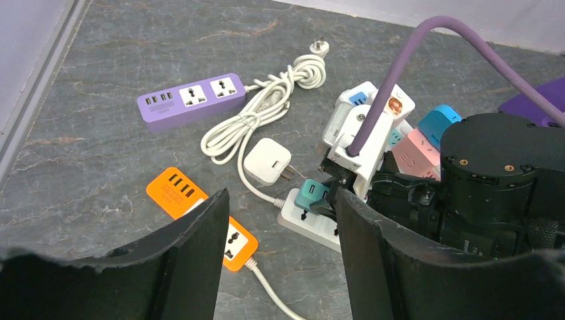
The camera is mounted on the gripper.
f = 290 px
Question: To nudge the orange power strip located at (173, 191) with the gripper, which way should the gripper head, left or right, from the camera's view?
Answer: Left

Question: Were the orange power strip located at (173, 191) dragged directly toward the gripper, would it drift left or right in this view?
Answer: Right

